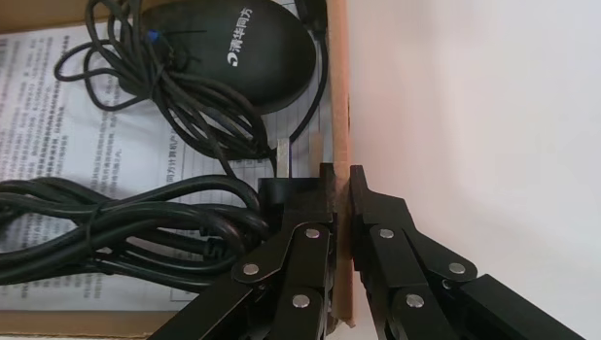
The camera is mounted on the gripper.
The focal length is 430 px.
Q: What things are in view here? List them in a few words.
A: Mouse, cables, printed paper, cardboard box, gripper
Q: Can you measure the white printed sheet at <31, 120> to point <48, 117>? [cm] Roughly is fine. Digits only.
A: 1
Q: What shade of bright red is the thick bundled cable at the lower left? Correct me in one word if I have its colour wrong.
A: Black
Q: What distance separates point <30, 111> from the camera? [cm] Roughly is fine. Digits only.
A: 26
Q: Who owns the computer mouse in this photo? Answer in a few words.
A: Can't tell from the photo.
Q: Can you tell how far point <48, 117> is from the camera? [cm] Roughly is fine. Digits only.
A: 25
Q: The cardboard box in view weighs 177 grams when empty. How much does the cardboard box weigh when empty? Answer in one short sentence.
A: The empty cardboard box weighs 177 grams.
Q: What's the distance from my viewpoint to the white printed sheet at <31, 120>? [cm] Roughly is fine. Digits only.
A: 25
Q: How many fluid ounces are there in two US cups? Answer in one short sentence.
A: Two US cups hold 16 fluid ounces.
